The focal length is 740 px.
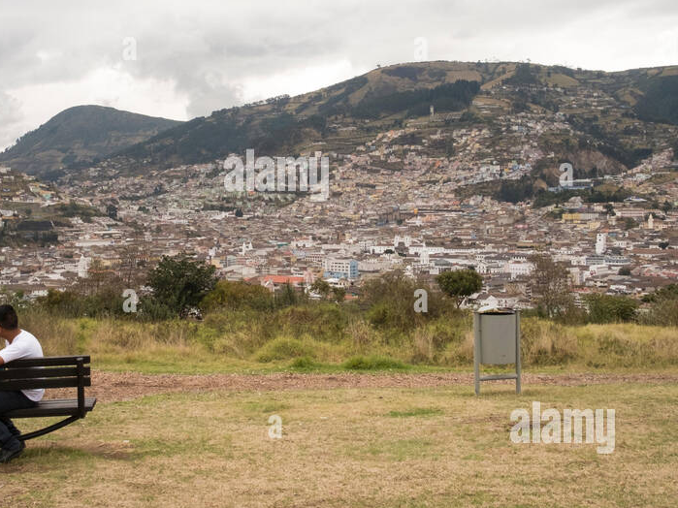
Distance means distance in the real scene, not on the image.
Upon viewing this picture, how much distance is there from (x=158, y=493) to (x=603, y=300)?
2131 centimetres

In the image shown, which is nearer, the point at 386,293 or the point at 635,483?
the point at 635,483

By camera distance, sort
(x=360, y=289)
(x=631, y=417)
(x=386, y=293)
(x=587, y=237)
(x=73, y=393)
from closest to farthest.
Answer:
(x=631, y=417) < (x=73, y=393) < (x=386, y=293) < (x=360, y=289) < (x=587, y=237)

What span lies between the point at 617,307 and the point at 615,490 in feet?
59.6

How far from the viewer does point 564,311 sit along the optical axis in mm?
21067

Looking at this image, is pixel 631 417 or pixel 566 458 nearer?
pixel 566 458

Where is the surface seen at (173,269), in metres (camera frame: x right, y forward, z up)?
(-5.15, 22.63, -0.50)

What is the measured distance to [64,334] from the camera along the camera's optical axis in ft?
46.9

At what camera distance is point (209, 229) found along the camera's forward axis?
76144 mm

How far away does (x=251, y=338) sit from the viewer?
1473cm

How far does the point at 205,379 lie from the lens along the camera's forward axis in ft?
36.6

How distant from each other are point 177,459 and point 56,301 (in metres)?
16.7

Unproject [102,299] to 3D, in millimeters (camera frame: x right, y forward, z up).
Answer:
(-6697, 20534, -1280)

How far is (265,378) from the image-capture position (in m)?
11.4

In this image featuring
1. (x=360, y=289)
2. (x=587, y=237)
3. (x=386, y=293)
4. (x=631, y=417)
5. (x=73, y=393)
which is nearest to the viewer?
(x=631, y=417)

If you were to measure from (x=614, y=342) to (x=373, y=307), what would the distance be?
5.16 metres

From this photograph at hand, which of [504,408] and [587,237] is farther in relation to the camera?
[587,237]

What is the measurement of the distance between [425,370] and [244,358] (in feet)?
11.3

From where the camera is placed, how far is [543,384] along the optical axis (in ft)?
35.7

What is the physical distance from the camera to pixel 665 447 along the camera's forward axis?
6.45m

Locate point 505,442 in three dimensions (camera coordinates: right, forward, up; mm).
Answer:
(1434, 6676, -1635)

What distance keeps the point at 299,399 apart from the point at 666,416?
4.03m

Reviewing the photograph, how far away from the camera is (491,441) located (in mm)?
6713
